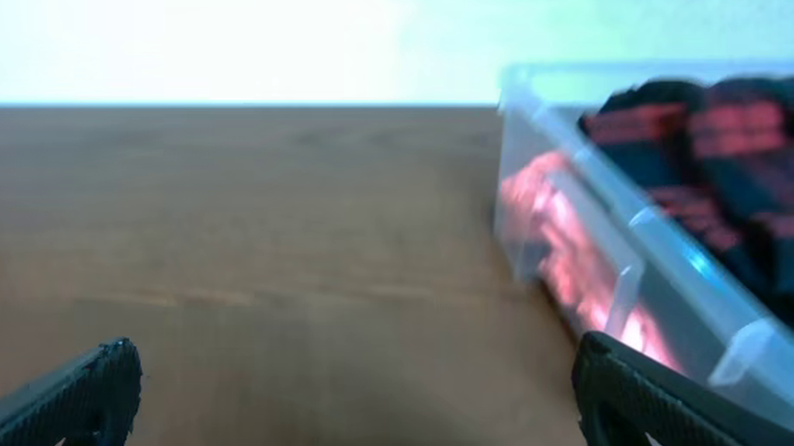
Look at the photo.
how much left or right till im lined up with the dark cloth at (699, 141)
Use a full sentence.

With respect to the gripper tips, the lateral displacement of the dark cloth at (699, 141) is 17.8 cm to the right.

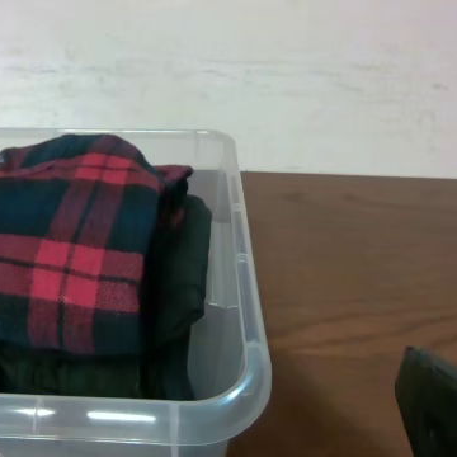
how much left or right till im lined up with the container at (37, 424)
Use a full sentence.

With respect to the gripper tips, the lateral displacement of the container at (37, 424) is 4.9 cm to the left.

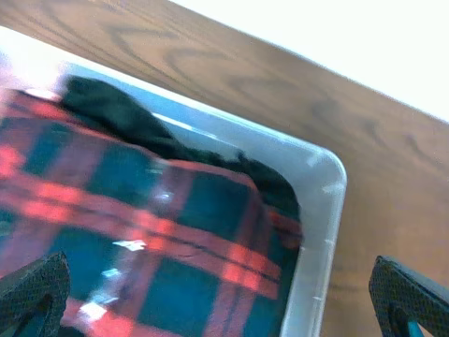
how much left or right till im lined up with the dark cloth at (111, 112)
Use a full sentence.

With respect to the gripper tips, the lateral displacement of the dark cloth at (111, 112) is 10.6 cm to the left.

